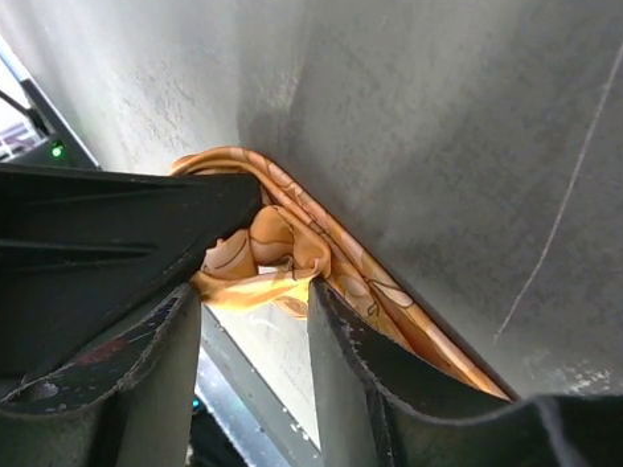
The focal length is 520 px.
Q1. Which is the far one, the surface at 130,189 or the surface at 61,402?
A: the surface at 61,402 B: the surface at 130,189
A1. B

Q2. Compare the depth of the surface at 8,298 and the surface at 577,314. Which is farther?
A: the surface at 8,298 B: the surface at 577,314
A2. A

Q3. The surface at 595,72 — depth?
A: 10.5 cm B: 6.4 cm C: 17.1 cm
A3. B

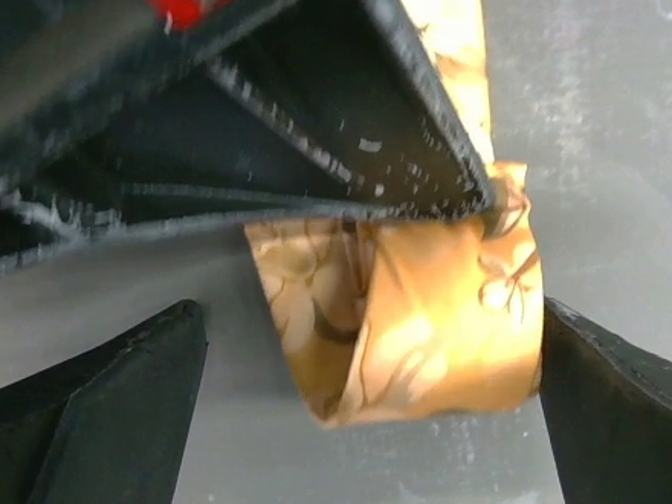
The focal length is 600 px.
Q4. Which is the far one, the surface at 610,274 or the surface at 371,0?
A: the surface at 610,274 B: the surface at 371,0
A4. A

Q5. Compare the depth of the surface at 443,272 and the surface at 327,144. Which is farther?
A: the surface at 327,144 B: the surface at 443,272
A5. B

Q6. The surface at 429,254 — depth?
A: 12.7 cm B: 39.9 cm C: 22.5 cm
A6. A

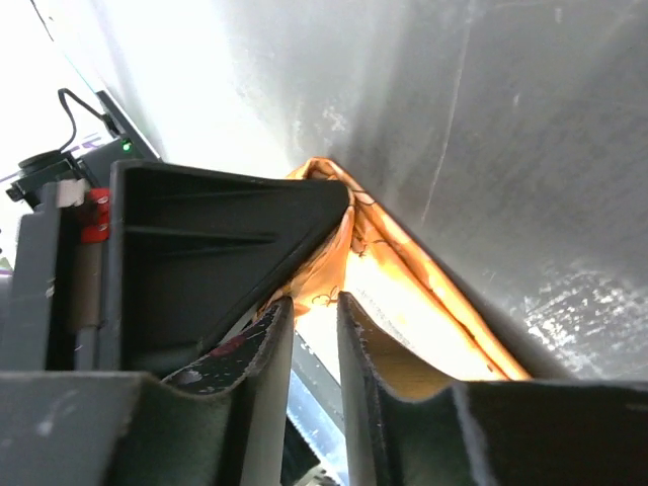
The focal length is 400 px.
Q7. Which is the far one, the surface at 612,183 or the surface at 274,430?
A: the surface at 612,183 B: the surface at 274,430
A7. B

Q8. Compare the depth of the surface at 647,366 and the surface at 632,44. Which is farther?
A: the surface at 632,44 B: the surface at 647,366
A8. B

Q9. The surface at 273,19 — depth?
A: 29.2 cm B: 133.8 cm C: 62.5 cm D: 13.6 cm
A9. D

